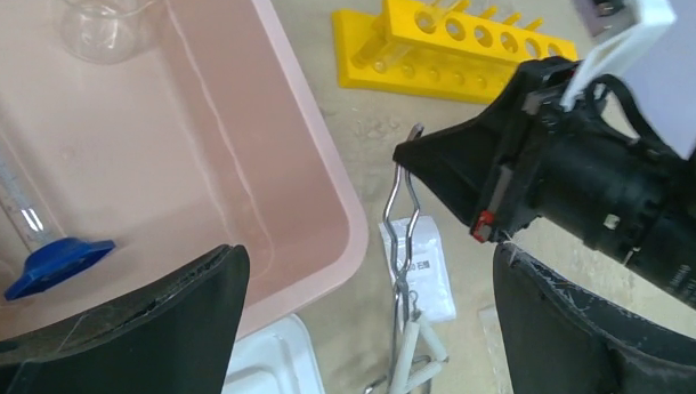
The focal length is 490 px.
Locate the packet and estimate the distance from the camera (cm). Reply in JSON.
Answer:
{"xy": [423, 270], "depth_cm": 43.8}

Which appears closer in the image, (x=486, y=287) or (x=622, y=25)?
(x=622, y=25)

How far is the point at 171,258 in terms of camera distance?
0.349 metres

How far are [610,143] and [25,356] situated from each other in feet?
0.774

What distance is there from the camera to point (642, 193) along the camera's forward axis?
0.209 m

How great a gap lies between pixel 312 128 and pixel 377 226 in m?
0.189

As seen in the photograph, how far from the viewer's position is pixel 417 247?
0.442m

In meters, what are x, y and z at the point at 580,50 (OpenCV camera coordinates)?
(0.321, -0.202, 0.640)

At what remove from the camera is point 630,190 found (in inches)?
8.34

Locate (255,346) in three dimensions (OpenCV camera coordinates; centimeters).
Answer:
(-6.4, 10.4, 35.4)

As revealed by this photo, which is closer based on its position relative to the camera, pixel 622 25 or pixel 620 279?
pixel 622 25

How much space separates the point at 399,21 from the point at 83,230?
268 millimetres

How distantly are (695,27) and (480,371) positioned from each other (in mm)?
518

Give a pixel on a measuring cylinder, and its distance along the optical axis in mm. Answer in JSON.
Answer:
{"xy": [7, 189], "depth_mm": 312}

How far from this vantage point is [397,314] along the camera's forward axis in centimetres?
41.0

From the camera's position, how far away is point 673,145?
64.4 centimetres

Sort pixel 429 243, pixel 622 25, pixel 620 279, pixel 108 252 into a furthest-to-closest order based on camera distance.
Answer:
pixel 620 279, pixel 429 243, pixel 108 252, pixel 622 25

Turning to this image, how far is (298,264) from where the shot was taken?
28.4cm

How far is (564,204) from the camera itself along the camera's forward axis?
232 mm
